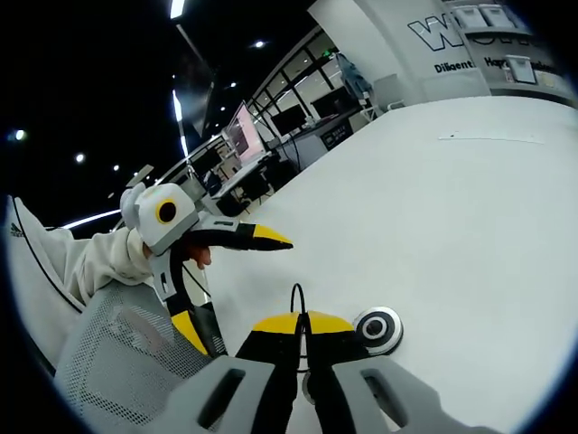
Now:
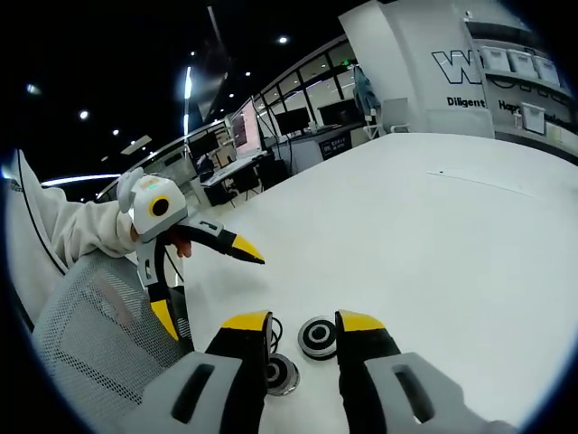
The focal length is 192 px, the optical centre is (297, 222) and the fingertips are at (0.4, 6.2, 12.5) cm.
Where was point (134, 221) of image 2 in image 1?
[143, 237]
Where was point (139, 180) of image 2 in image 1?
[142, 193]
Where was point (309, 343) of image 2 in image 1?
[365, 340]
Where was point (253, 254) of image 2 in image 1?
[278, 239]
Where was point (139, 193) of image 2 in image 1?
[142, 202]
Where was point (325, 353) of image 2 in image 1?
[385, 349]
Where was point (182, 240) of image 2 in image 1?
[199, 248]
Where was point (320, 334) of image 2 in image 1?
[375, 328]
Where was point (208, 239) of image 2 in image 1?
[225, 237]
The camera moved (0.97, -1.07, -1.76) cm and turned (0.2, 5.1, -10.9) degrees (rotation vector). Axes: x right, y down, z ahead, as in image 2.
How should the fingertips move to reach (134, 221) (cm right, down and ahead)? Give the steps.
Match in image 1: (143, 237)
Lens distortion: too large to triangulate
Depth ≈ 16.2 cm
Right of the camera ≈ -18.9 cm
Down from the camera ≈ -0.1 cm
From the fingertips = (right, down, depth) - fingertips = (-18.9, -0.1, 16.2) - (0.4, 6.2, 12.5) = (-19.3, -6.3, 3.7) cm
Between the fingers? no
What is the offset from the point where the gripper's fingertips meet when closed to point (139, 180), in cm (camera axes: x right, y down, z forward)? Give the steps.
Match in image 1: (142, 193)
Lens distortion: too large to triangulate
Depth ≈ 17.1 cm
Right of the camera ≈ -19.3 cm
Down from the camera ≈ -5.1 cm
From the fingertips = (right, down, depth) - fingertips = (-19.3, -5.1, 17.1) - (0.4, 6.2, 12.5) = (-19.7, -11.3, 4.6) cm
Between the fingers? no
